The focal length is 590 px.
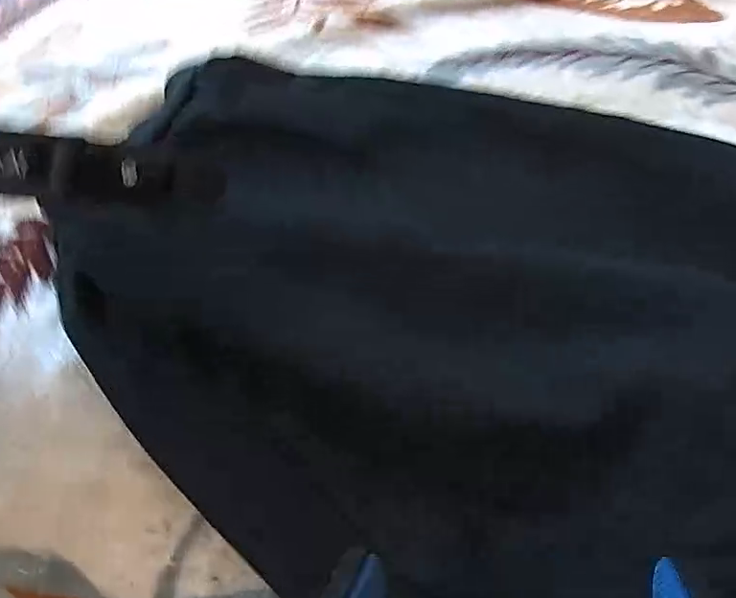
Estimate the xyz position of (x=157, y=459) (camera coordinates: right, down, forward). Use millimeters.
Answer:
(-62, 43, 159)

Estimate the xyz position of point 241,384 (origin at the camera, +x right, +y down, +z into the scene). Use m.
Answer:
(-0.037, 0.023, 0.165)

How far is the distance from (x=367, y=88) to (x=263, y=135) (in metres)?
0.045

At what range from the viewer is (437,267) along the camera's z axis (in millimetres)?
170

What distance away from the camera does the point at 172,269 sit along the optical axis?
0.627ft

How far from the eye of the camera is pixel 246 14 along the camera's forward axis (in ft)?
1.184

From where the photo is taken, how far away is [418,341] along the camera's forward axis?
0.157m

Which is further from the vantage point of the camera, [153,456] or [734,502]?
[153,456]

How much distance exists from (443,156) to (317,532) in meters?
0.133

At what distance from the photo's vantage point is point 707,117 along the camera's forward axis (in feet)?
0.772

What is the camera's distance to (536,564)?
0.118m

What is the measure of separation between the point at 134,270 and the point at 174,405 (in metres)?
0.056

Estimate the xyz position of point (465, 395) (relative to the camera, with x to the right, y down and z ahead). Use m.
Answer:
(0.024, 0.024, 0.142)

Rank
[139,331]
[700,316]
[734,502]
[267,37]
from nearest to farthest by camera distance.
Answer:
[734,502] → [700,316] → [139,331] → [267,37]

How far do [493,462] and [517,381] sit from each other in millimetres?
21

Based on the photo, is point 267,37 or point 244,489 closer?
point 244,489

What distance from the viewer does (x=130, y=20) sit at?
0.409 m

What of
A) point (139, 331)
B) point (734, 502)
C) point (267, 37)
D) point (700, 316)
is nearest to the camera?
point (734, 502)

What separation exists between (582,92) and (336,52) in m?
0.132

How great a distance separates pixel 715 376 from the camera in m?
0.127

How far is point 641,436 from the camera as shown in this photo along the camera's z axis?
127mm

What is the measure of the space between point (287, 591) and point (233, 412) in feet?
0.174
